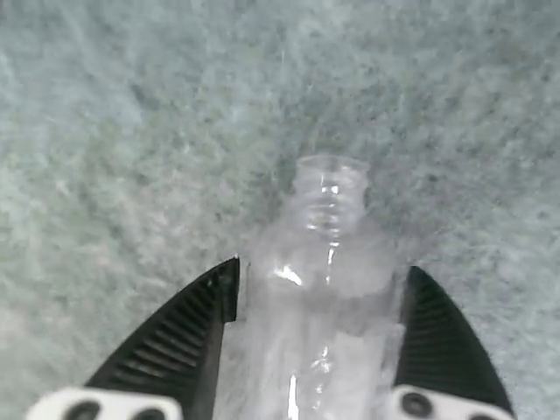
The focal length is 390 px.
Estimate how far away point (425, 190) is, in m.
0.128
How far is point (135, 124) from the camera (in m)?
0.119
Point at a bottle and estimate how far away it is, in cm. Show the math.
Location: (324, 282)
Opposite edges: (247, 286), (398, 289)
Apparent span = sqrt((398 - 247)^2 + (289 - 286)^2) = 151 px
True span: about 5.1 cm
Distance from the camera = focal length * true span / apparent span = 390 * 5.1 / 151 = 13.2 cm
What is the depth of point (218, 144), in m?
0.122
